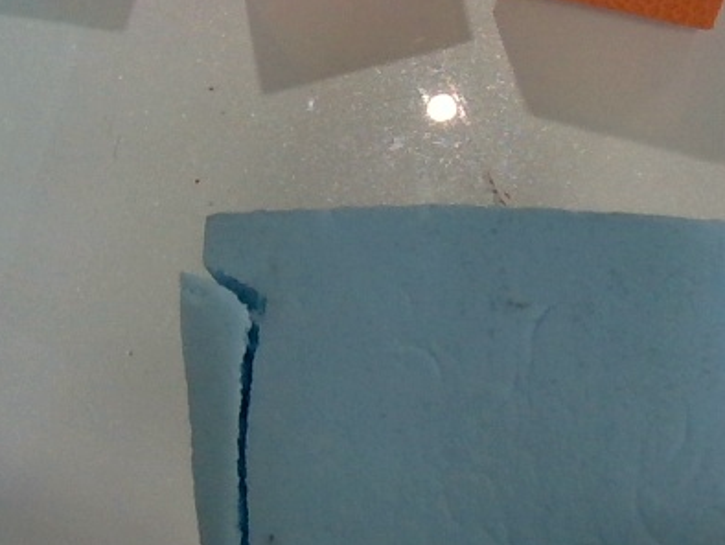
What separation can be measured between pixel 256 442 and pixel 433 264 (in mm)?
22

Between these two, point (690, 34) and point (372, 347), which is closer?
point (372, 347)

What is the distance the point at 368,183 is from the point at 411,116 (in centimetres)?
2.1

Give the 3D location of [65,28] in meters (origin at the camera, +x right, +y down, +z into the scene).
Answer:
(-0.092, -0.076, 0.233)

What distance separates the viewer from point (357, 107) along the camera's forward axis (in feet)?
0.664

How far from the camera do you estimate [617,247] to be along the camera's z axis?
0.061m

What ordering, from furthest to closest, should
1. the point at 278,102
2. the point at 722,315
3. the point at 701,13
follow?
the point at 278,102 → the point at 701,13 → the point at 722,315

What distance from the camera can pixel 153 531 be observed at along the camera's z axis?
188 mm

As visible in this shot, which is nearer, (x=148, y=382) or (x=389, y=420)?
(x=389, y=420)

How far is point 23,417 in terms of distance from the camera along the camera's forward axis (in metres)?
0.206

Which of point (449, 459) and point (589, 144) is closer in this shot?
point (449, 459)

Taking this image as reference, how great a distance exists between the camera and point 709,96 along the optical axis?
18.0cm

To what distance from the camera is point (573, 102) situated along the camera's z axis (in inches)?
7.40

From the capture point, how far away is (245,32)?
0.711ft

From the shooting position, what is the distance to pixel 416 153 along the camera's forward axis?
195mm

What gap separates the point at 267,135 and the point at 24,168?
0.077 meters

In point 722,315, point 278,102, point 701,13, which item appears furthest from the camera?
point 278,102

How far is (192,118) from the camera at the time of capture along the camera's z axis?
0.215 meters

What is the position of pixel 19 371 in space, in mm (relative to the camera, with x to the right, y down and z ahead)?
(-96, 28, 210)

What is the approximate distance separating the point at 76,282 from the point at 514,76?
134mm

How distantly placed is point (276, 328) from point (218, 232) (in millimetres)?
11

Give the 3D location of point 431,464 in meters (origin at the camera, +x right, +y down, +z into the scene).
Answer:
(0.006, 0.016, 0.061)
